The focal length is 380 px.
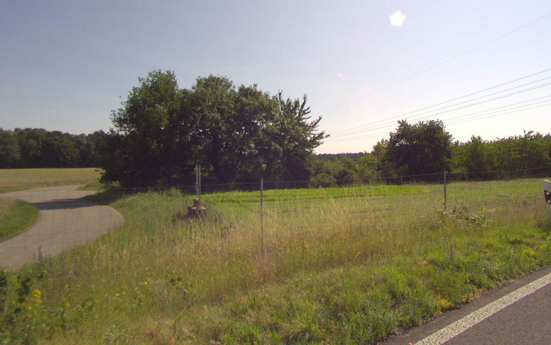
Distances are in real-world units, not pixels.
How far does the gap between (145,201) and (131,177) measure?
23.4 feet

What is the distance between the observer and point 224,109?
29.1 m

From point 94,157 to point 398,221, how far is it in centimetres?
2092

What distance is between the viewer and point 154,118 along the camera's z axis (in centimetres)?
2570

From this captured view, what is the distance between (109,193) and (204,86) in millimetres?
11147

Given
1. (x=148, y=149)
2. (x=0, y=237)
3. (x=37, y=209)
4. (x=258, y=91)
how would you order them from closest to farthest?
(x=0, y=237)
(x=37, y=209)
(x=148, y=149)
(x=258, y=91)

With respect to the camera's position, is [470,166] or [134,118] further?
[470,166]

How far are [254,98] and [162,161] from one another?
8237 mm

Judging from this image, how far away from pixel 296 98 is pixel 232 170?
11100 mm

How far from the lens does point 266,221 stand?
1653 centimetres

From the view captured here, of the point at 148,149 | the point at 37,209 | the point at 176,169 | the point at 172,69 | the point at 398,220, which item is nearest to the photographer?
the point at 398,220

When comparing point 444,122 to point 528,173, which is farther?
point 528,173

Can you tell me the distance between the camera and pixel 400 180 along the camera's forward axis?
132 feet

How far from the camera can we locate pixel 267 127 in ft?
102

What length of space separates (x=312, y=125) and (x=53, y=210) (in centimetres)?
2264

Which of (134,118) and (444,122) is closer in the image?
(134,118)

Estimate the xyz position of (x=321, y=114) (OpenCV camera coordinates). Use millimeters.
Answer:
(4428, -5383, 36637)

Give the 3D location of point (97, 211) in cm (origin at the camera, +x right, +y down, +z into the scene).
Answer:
(-897, 187, 1977)

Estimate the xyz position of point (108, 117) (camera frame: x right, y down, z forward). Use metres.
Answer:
(-12.11, -3.86, 28.03)

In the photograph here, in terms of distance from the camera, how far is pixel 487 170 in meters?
45.1

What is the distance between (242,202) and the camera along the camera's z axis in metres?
22.0

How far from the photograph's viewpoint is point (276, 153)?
3130cm

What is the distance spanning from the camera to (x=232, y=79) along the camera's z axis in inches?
1360
